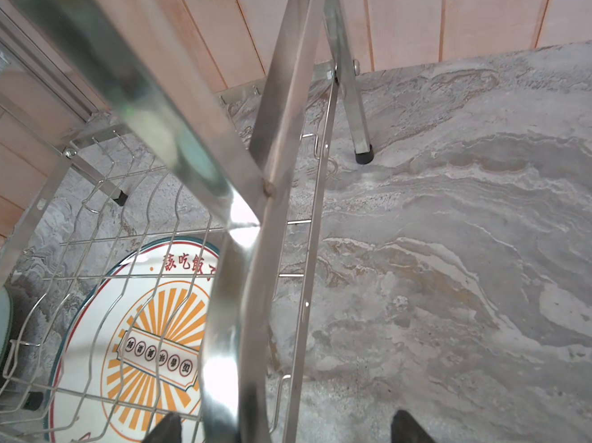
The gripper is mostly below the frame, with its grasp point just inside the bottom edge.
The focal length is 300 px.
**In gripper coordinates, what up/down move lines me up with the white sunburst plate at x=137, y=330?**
down 10.0 centimetres

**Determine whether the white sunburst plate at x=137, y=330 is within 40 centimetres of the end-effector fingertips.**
yes

